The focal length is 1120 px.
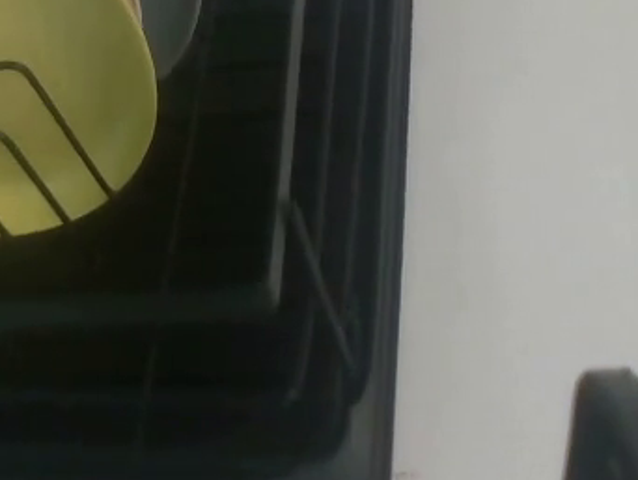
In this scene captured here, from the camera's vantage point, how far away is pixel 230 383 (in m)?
0.36

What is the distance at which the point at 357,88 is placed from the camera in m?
0.43

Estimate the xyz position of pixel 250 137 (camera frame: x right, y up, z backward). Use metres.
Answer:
(-0.026, 0.039, -0.427)

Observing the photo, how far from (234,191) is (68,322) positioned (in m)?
0.09

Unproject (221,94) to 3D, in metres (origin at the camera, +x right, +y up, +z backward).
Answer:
(-0.039, 0.058, -0.444)

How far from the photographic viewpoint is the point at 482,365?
39.3cm

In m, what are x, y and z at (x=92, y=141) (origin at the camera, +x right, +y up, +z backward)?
(-0.083, 0.037, -0.410)

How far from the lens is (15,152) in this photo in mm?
411

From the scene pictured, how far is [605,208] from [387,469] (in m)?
0.13

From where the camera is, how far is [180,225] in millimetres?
409

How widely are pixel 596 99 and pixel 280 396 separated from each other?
185 mm

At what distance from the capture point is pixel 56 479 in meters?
0.38

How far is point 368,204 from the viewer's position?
0.41 m

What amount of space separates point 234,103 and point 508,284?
0.12 m

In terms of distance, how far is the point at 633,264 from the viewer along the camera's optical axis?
0.41 meters

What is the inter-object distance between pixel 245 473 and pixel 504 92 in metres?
0.20

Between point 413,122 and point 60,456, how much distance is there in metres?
0.20

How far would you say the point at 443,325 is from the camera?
405 millimetres
